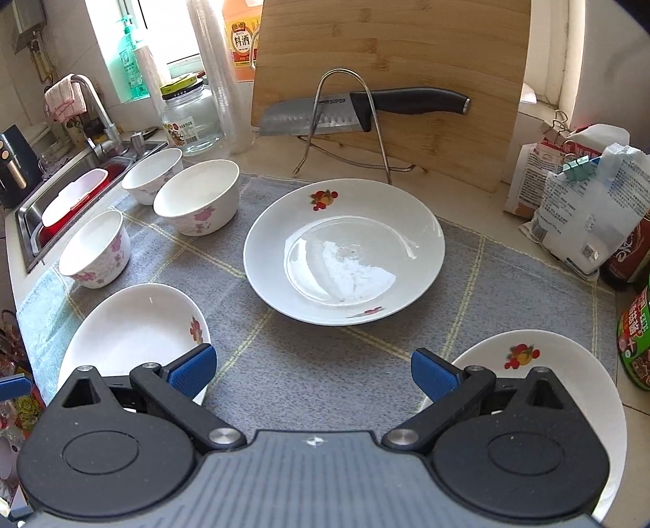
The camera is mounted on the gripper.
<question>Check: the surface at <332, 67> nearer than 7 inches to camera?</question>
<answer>No</answer>
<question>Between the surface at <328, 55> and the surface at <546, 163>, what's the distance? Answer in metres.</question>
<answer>0.280 metres</answer>
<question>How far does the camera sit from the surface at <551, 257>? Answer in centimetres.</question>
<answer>25.3 centimetres</answer>
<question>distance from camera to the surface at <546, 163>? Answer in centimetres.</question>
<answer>24.2 centimetres</answer>
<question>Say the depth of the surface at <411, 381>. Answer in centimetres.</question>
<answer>20.6 centimetres</answer>
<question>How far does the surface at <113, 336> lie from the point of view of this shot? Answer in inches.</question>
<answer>10.1 inches</answer>
